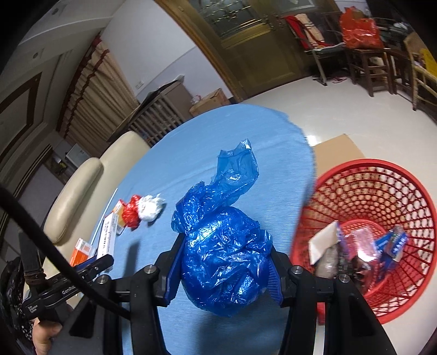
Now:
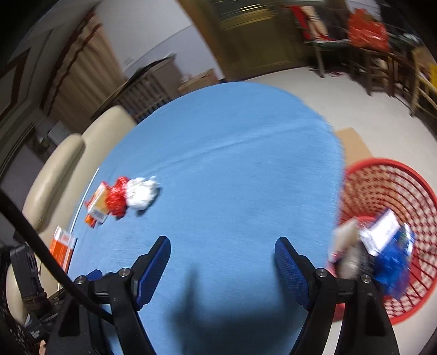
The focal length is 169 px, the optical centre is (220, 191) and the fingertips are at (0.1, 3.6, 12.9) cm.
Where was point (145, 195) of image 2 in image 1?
[153, 209]
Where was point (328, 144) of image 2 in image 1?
[298, 155]
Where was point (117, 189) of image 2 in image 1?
[131, 205]
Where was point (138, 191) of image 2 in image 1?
[147, 206]
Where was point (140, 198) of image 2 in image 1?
[149, 212]
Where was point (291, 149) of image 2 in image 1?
[266, 163]
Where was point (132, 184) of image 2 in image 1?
[142, 201]
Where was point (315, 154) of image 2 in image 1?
[284, 166]
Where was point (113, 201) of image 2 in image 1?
[128, 215]
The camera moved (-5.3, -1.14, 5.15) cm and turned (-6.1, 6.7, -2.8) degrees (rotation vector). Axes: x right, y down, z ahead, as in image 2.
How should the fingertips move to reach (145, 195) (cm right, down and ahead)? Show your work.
Match in image 1: (153, 209)
Lens distortion: small
With the camera's turn undone = (153, 209) rotated by (6.1, -6.7, 2.8) degrees = (129, 187)
Disparity in x = 129 − 145 = -16 px
Pixels from centre = 129 − 220 = -91 px
Depth = (focal length × move right − pixels from centre × move ahead) ÷ disparity = (169 × (-5.3) − (-91) × 5.15) ÷ (-16) = (-895.7 − (-468.65)) ÷ (-16) = -427.05 ÷ (-16) = 26.7 cm
Right of the camera ≈ -12.6 cm
Down from the camera ≈ 0.6 cm
From the fingertips = (right, down, depth) − fingertips = (-12.6, 0.6, 26.7) − (0.1, 3.6, 12.9) = (-12.7, -3.0, 13.8) cm
Between the fingers? no
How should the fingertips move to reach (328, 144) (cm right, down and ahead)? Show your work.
Match in image 1: (298, 155)
Lens distortion: too large to triangulate
Depth ≈ 19.4 cm
Right of the camera ≈ 15.1 cm
Down from the camera ≈ -6.6 cm
From the fingertips = (right, down, depth) − fingertips = (15.1, -6.6, 19.4) − (0.1, 3.6, 12.9) = (15.0, -10.2, 6.5) cm
Between the fingers? no
